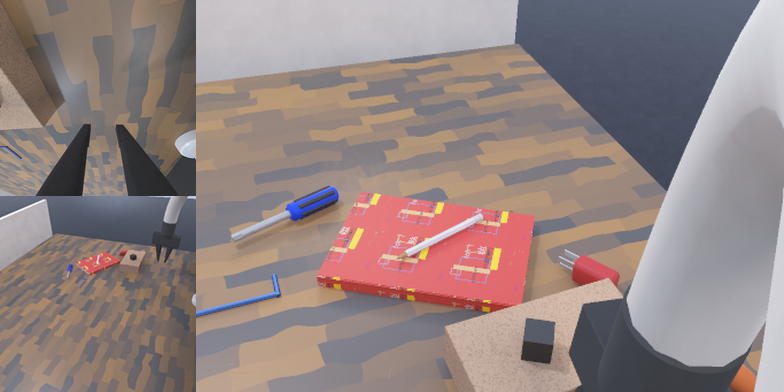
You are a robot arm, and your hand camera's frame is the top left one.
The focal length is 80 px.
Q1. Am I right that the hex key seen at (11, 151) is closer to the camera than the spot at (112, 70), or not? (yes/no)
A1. No

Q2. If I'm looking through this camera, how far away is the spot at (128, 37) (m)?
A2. Roughly 0.105 meters.

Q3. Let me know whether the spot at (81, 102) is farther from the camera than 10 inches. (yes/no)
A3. No

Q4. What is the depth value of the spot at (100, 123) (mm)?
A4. Maybe 190 millimeters.

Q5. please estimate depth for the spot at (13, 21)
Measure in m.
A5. About 0.103 meters.

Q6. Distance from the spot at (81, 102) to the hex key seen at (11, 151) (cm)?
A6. Close to 32.4 centimeters.

